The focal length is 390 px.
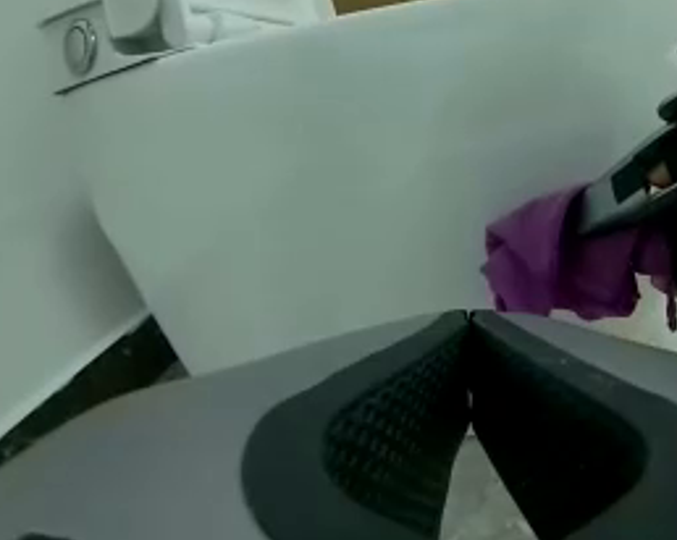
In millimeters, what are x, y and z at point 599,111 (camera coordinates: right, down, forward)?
(182, -104, 226)

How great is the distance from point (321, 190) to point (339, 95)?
0.253ft

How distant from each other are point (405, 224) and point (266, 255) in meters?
0.13

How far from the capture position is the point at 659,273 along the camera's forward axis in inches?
7.61

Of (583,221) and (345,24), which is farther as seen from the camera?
(345,24)

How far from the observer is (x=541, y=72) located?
22.3 centimetres

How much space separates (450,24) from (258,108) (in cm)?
15.8

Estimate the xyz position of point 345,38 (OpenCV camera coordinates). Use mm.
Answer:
(-3, -157, 249)

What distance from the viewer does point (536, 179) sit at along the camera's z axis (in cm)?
26.5

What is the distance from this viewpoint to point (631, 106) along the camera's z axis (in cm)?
21.8

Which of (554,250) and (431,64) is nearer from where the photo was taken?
(554,250)

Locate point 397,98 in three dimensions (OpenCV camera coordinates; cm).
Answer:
(3.7, -11.8, 26.1)

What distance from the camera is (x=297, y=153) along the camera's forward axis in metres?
0.31

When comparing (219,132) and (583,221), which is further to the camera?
(219,132)

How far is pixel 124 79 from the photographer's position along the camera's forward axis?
0.32m

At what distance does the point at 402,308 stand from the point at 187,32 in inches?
11.47

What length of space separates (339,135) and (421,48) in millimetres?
88

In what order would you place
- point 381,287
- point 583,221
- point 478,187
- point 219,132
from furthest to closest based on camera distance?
point 381,287 > point 219,132 > point 478,187 > point 583,221

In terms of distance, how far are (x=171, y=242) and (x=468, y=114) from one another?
0.993 feet

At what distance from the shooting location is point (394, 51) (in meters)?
0.24

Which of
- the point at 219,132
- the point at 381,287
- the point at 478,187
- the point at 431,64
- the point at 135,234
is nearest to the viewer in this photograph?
the point at 431,64

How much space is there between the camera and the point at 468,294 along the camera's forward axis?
1.102 ft

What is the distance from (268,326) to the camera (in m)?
0.42
